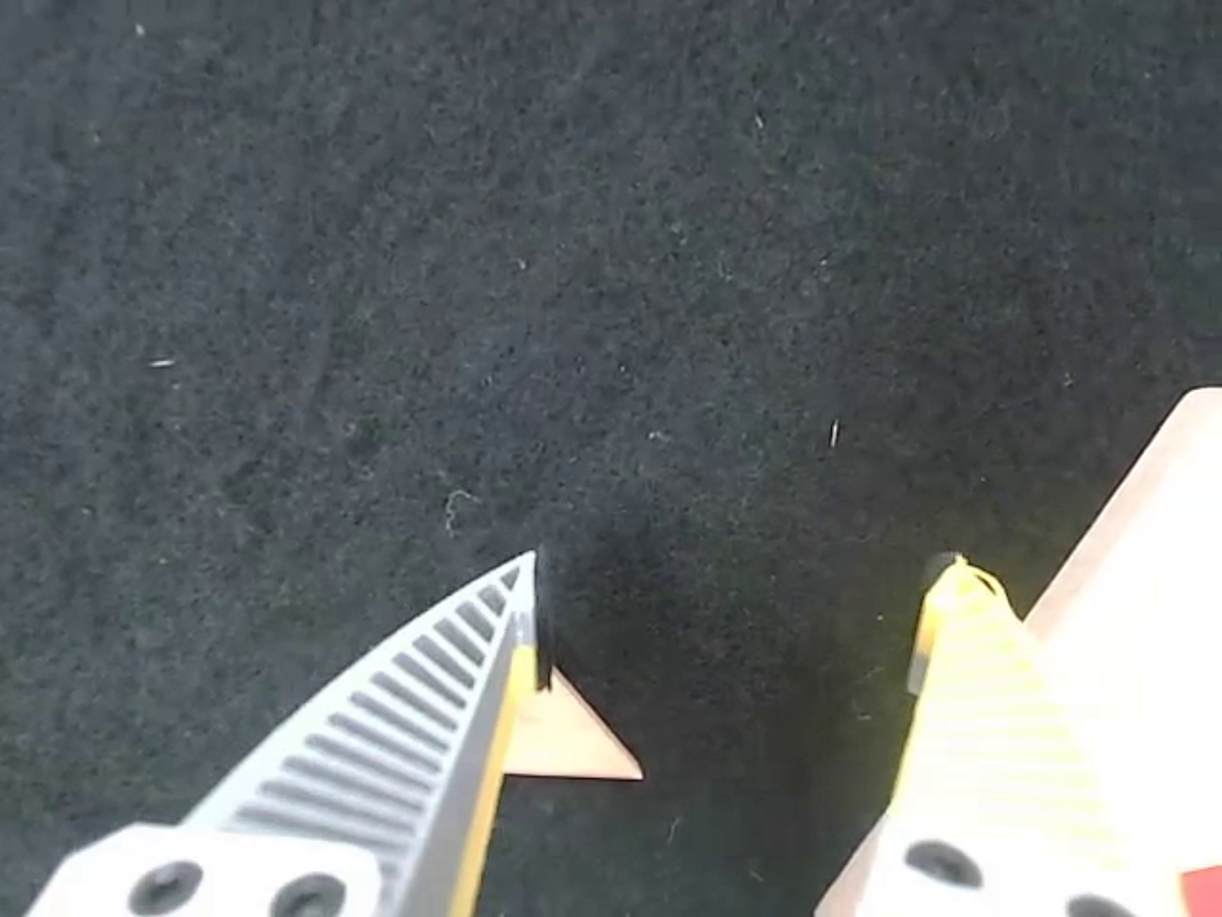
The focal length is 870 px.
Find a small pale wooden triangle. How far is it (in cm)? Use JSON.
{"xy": [558, 740], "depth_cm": 14.7}
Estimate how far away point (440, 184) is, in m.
0.144
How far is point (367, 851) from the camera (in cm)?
7.9
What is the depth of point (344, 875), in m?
0.073
